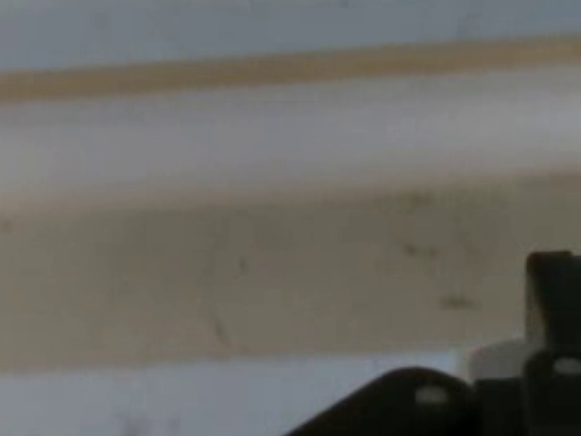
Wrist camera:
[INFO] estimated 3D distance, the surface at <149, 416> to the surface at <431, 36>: 10 cm.
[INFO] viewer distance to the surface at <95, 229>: 27 cm.
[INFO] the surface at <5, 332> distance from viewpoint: 27 cm.
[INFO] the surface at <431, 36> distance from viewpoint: 28 cm.
